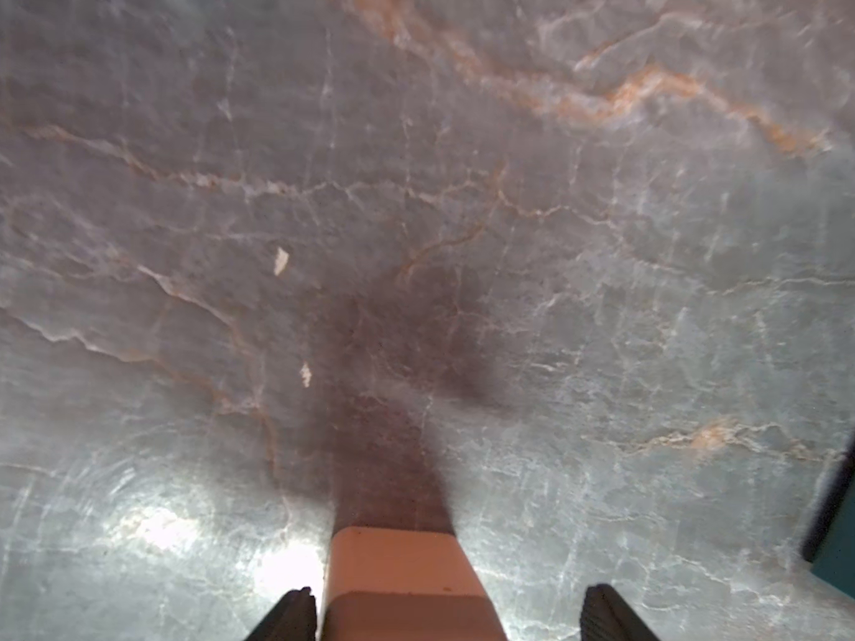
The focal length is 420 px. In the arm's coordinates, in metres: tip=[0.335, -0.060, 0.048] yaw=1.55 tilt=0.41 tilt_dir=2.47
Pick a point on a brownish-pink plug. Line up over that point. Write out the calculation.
Brownish-pink plug: pixel (411, 620)
Where the gripper would land: (449, 605)
Error right in the picture: about -0.009 m
Error up in the picture: about 0.001 m
Picture right, in the arm's axes = (cos(yaw), sin(yaw)) = (cos(1.55), sin(1.55)) = (0.021, 1.000)
Picture up, in the arm's axes = (-sin(yaw), cos(yaw)) = (-1.000, 0.021)
Move = error right * picture right + error up * picture up = -0.009 * (0.021, 1.000) + 0.001 * (-1.000, 0.021) = (-0.001, -0.009) m
Target = tip + move = (0.335, -0.060) + (-0.001, -0.009) = (0.334, -0.069) m
Distance to move = sqrt((-0.001)^2 + (-0.009)^2) = 0.009 m
Lined up before the move (within 0.02 m)? 0.009 < 0.02, so yes
